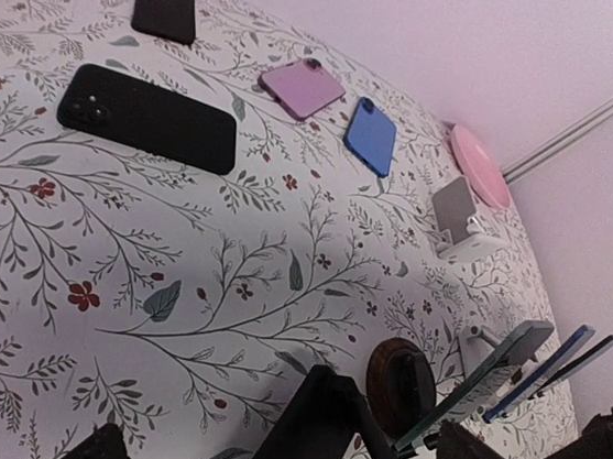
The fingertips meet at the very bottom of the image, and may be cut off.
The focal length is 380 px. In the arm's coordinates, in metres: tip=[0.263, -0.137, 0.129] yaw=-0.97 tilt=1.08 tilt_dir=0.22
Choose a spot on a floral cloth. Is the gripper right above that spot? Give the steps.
Floral cloth: at (121, 285)
Spot straight below the gripper: (155, 444)
Gap right in the image ≈ -0.032 m
Gap up in the image ≈ 0.090 m
Image right, in the arm's axes = (cos(yaw), sin(yaw)) = (cos(-0.97), sin(-0.97)) = (0.565, -0.825)
Image up, in the arm's axes = (-sin(yaw), cos(yaw)) = (0.825, 0.565)
Move = gap right × image right + gap up × image up = -0.032 × (0.565, -0.825) + 0.090 × (0.825, 0.565) = (0.056, 0.077) m
New position = tip + move = (0.263, -0.137) + (0.056, 0.077) = (0.319, -0.060) m
Length of the move = √(0.056² + 0.077²) = 0.095 m
Lined up (within 0.02 m)? 0.095 ≥ 0.02, so no
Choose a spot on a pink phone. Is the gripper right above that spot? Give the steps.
Pink phone: at (302, 87)
Spot straight below the gripper: (155, 444)
Gap right in the image ≈ 0.106 m
Gap up in the image ≈ 0.379 m
Image right, in the arm's axes = (cos(yaw), sin(yaw)) = (cos(-0.97), sin(-0.97)) = (0.565, -0.825)
Image up, in the arm's axes = (-sin(yaw), cos(yaw)) = (0.825, 0.565)
Move = gap right × image right + gap up × image up = 0.106 × (0.565, -0.825) + 0.379 × (0.825, 0.565) = (0.373, 0.127) m
New position = tip + move = (0.263, -0.137) + (0.373, 0.127) = (0.636, -0.010) m
Length of the move = √(0.373² + 0.127²) = 0.394 m
Lined up (within 0.02 m)? 0.394 ≥ 0.02, so no
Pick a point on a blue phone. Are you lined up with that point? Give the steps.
Blue phone: at (370, 134)
Spot straight below the gripper: (155, 444)
Gap right in the image ≈ 0.214 m
Gap up in the image ≈ 0.363 m
Image right, in the arm's axes = (cos(yaw), sin(yaw)) = (cos(-0.97), sin(-0.97)) = (0.565, -0.825)
Image up, in the arm's axes = (-sin(yaw), cos(yaw)) = (0.825, 0.565)
Move = gap right × image right + gap up × image up = 0.214 × (0.565, -0.825) + 0.363 × (0.825, 0.565) = (0.420, 0.029) m
New position = tip + move = (0.263, -0.137) + (0.420, 0.029) = (0.683, -0.108) m
Length of the move = √(0.420² + 0.029²) = 0.421 m
Lined up (within 0.02 m)? 0.421 ≥ 0.02, so no
